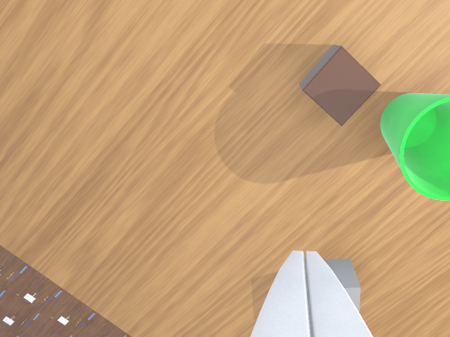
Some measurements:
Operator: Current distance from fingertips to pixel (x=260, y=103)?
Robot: ~26.5 centimetres
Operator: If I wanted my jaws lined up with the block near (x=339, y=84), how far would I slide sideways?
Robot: right by 4.0 centimetres
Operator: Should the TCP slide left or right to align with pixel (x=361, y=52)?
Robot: right
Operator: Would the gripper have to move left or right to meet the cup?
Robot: right
